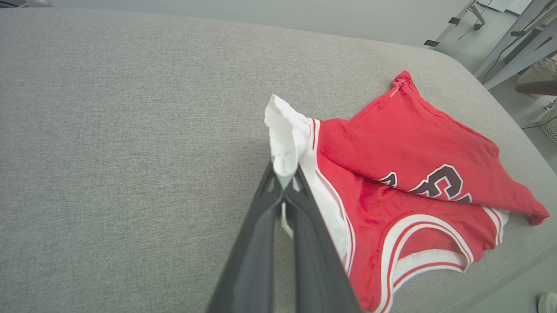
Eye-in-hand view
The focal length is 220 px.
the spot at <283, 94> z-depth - 29.2 cm
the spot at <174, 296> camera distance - 16.9 cm
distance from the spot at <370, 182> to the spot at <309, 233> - 21.2 cm
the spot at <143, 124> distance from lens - 21.9 cm
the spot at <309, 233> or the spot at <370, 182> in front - the spot at <309, 233>
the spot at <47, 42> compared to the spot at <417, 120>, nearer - the spot at <47, 42>
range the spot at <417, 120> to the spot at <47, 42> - 51.7 cm
